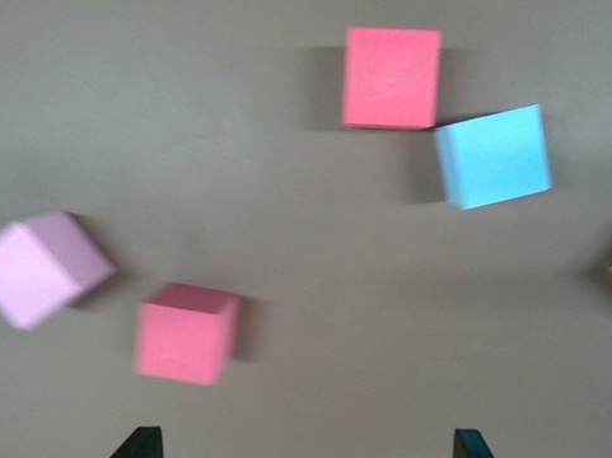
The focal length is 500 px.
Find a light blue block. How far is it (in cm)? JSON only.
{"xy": [491, 155], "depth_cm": 33.8}
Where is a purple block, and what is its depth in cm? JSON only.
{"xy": [38, 263], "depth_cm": 36.7}
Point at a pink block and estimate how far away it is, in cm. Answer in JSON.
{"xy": [392, 64], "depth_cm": 32.7}
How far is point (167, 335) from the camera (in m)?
0.379
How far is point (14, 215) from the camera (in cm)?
42.0
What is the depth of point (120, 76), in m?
0.390
